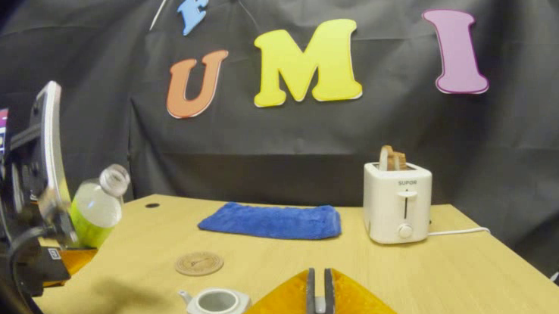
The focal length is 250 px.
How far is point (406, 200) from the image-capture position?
1.293ft

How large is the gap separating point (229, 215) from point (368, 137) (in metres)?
0.45

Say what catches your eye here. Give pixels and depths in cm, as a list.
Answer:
- teapot (214, 305): 20.8 cm

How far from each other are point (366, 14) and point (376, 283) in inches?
32.26

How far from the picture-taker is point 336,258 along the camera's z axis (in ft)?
1.29

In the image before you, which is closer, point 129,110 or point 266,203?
point 266,203

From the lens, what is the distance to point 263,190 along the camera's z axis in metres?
0.79

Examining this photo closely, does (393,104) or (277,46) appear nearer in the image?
(393,104)

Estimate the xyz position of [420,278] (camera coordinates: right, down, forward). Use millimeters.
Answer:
(206, 213, 276)

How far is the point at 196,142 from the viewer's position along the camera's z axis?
0.90 metres

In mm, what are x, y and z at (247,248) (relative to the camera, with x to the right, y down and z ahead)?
(-72, 209, 457)

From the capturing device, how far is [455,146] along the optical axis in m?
0.53

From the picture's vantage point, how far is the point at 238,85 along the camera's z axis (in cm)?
83.5

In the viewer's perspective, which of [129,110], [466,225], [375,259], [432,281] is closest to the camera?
[432,281]

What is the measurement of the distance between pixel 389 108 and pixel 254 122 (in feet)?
1.41

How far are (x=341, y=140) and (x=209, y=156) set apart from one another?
0.49m

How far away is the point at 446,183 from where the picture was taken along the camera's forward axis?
56.1 cm

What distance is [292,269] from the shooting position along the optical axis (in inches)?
14.46
